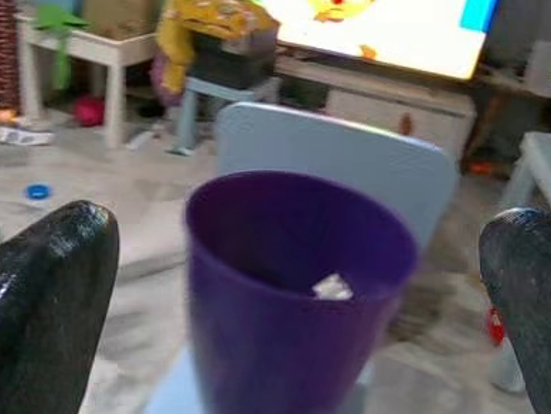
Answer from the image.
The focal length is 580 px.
From the camera's point of view, is point <72, 240> or point <378, 209> farther away? Point <378, 209>.
How far does point <224, 162> sit from point <364, 156>? About 21.3 centimetres.
Is the distance from the camera to point <543, 277> greater than the distance to point <224, 162>? No.
Depth reading at point <262, 231>? About 81.0 centimetres.
